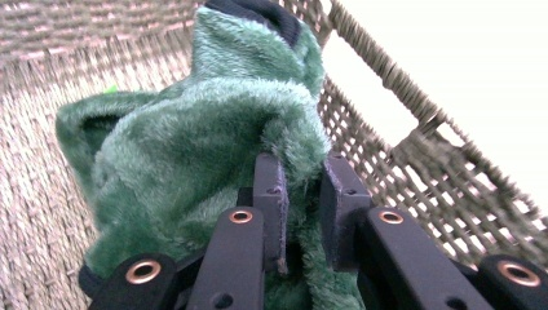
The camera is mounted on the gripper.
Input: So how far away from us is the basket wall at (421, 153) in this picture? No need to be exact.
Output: approximately 0.16 meters
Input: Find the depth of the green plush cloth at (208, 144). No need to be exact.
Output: approximately 0.10 meters
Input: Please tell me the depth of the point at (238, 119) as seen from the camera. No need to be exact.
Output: approximately 0.10 meters
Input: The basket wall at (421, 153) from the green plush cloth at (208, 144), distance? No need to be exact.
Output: approximately 0.12 meters
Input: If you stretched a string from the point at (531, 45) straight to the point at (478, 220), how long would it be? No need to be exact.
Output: approximately 0.41 meters
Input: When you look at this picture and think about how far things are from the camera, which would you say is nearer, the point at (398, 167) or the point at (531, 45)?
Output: the point at (398, 167)
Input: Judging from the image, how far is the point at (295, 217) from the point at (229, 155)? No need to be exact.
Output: approximately 0.03 meters
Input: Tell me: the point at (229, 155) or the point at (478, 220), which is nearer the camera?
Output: the point at (229, 155)
